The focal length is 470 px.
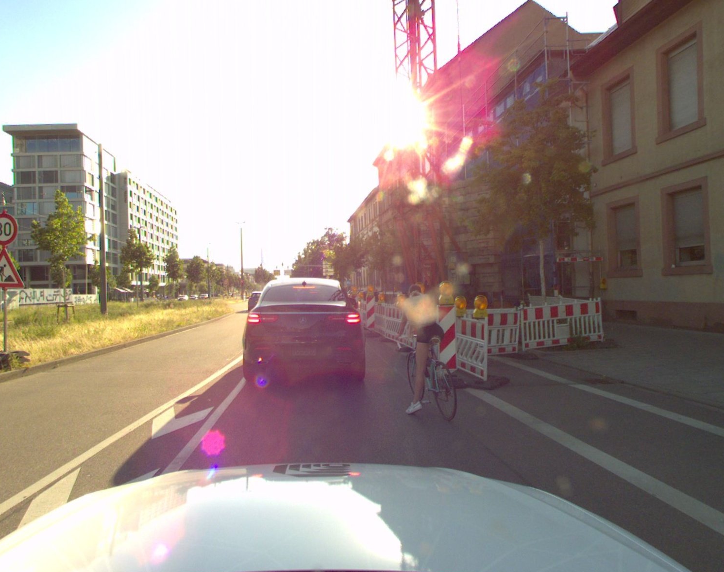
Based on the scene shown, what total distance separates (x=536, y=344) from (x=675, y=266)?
5.46 meters

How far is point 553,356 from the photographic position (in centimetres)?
1067

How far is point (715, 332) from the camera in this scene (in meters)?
12.4

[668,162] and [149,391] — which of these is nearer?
[149,391]

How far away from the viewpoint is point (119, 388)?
689cm

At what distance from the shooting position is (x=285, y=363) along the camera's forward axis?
24.0 feet

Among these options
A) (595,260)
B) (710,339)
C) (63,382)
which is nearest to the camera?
(63,382)

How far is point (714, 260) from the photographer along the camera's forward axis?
12.4 meters

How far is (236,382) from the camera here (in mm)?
7520

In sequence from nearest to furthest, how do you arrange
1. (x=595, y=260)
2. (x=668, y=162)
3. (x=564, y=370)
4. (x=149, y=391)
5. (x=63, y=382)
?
(x=149, y=391) → (x=63, y=382) → (x=564, y=370) → (x=668, y=162) → (x=595, y=260)

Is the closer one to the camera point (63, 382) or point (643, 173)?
point (63, 382)

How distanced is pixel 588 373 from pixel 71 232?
20.8m

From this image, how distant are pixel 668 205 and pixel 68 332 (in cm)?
1700

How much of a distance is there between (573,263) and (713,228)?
5.61 metres

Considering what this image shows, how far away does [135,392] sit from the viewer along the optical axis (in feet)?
21.9

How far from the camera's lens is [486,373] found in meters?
8.22

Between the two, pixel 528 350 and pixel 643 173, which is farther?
pixel 643 173

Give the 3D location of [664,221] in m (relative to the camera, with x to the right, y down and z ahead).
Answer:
(7.99, -1.73, 13.87)

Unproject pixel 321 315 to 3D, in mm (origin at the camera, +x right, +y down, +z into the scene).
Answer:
(-668, 441, 7055)

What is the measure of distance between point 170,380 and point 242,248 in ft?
220

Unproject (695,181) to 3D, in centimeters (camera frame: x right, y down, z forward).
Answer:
(814, -258, 1291)

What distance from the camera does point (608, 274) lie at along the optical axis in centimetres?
1608

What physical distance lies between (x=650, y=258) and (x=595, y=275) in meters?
2.46
